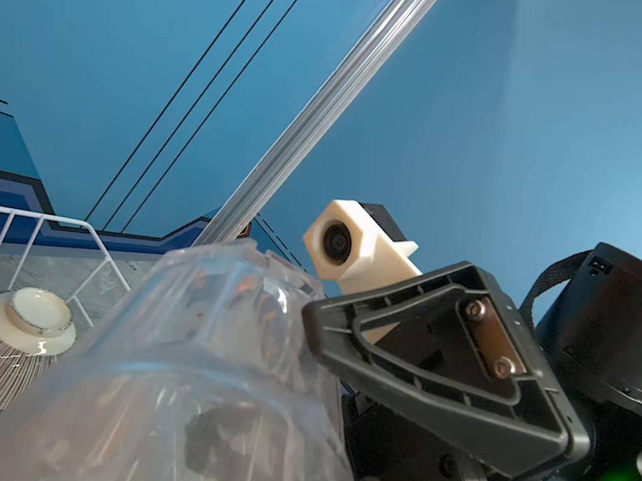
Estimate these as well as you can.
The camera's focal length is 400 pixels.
Prompt: distance from camera to the spot at (485, 34), in mm?
Response: 711 mm

Prompt: Distance from camera: which is greater, the spot at (119, 34) or the spot at (631, 76)?
Response: the spot at (631, 76)

Prompt: How far away from the viewer does the spot at (189, 100) sit, in mm?
Response: 593 mm

Prompt: How far back from the lens is the spot at (520, 221), in mm?
Response: 666 mm

Prompt: hey which is further back, the spot at (18, 311) or the spot at (276, 172)
Response: the spot at (276, 172)

Prompt: What distance separates the spot at (119, 34) from the spot at (485, 34), in mm?
Response: 573 mm

Prompt: Report the point-to-point distance between the spot at (276, 172) and the spot at (520, 221). In mm, please.
Response: 455 mm

Prompt: Estimate, in the real 3D scene, the distance from the spot at (18, 311) to the spot at (189, 100). In mm, please.
Response: 349 mm

